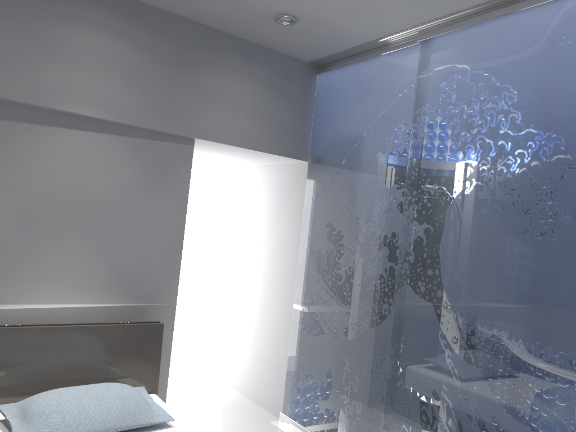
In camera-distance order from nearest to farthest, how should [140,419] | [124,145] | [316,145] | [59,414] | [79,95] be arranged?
[59,414] → [140,419] → [79,95] → [124,145] → [316,145]

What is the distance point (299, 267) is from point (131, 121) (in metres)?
1.61

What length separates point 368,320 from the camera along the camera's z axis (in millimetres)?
3151

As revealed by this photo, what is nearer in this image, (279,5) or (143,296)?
(279,5)

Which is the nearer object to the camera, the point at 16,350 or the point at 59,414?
the point at 59,414

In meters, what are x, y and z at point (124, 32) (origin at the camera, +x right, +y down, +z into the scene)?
(-0.98, -1.09, 2.97)

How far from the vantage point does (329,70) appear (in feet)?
12.2

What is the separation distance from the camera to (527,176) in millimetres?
2368

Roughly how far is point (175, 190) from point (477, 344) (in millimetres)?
2012

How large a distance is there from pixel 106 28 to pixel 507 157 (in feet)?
7.64

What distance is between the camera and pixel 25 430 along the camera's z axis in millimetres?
2165

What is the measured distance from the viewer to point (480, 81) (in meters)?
2.63

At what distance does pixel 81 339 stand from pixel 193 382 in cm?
196

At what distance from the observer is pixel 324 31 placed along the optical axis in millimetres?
3191

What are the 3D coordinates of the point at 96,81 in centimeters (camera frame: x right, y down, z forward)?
(-111, -78, 289)

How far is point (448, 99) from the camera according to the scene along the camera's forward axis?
279 cm

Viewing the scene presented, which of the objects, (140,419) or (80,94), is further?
(80,94)

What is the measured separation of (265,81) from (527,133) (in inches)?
73.6

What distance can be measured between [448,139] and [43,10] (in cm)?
232

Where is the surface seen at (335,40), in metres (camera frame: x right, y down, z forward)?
(0.32, -1.17, 3.32)

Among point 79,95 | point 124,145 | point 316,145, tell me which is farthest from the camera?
point 316,145

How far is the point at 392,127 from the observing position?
10.3ft

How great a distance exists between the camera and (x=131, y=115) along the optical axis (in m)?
3.02
